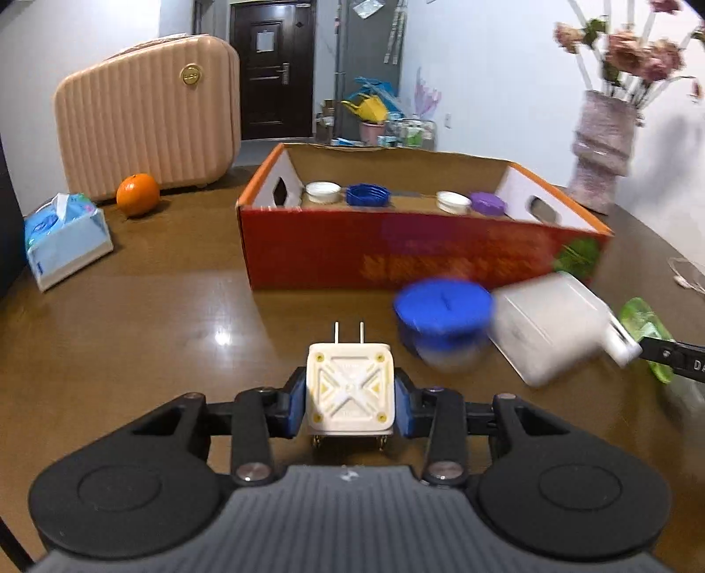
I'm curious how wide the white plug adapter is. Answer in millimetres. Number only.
35
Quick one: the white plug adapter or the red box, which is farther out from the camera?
red box
